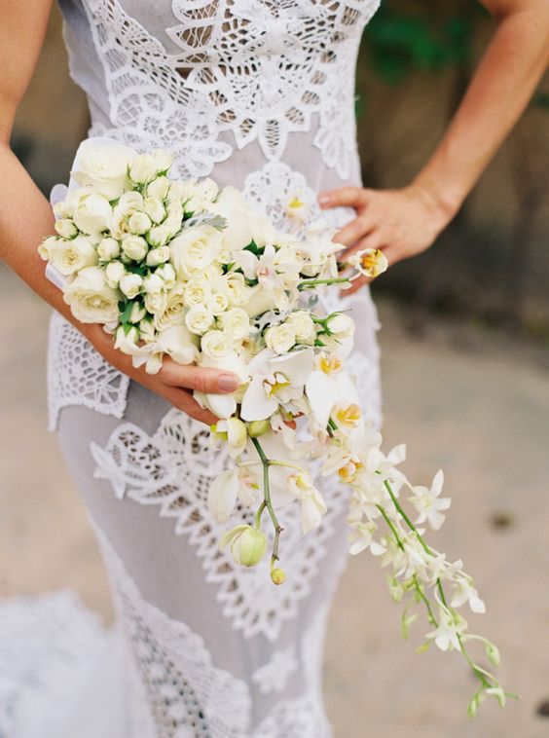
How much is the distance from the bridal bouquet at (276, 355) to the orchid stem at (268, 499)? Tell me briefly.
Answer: Around 0.14m.
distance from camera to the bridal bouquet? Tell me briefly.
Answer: Estimated at 1.33m.
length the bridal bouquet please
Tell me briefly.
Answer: Around 0.67m, longest side.
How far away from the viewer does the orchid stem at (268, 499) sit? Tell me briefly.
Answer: That's 1.32m.
